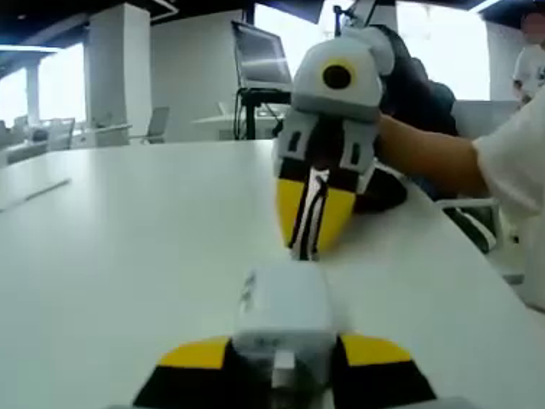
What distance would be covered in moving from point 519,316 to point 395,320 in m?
0.076

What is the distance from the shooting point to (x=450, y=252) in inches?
7.75

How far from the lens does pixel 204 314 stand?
0.152 metres

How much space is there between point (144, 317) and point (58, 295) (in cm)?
7.1

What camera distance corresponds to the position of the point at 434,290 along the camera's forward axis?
0.517ft

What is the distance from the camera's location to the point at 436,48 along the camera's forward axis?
3956 millimetres

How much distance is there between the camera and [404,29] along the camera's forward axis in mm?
3957

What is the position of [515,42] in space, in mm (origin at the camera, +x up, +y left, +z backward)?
(2921, -4415, -3604)

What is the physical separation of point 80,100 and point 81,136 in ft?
8.927

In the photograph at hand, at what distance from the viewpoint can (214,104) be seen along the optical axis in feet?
15.652

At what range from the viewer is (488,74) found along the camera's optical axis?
3.917 m

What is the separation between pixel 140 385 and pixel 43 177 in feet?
2.006

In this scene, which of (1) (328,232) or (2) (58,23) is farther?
(2) (58,23)

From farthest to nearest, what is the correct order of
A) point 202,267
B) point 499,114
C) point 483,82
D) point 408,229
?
point 483,82, point 499,114, point 408,229, point 202,267

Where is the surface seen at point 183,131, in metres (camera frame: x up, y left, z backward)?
(1.236, 1.519, -4.958)

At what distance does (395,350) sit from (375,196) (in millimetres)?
225

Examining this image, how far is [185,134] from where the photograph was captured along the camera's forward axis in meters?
4.973

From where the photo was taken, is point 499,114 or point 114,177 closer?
point 114,177

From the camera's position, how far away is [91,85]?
12.142 ft

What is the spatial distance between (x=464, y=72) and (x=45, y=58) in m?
8.025

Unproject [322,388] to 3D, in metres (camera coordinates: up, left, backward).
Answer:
(-0.069, -0.018, -0.099)

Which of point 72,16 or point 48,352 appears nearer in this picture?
point 48,352

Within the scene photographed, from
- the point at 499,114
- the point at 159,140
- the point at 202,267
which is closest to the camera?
the point at 202,267
